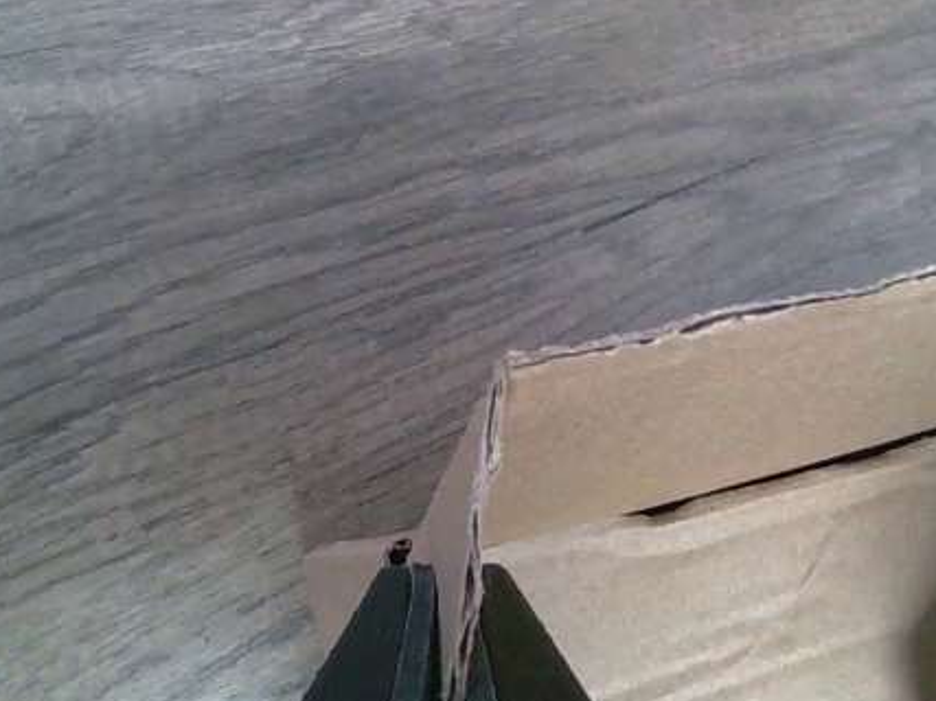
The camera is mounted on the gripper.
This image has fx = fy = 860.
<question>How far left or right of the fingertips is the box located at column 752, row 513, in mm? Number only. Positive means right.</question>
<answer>48</answer>
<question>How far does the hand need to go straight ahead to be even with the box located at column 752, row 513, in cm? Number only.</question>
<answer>3.4</answer>
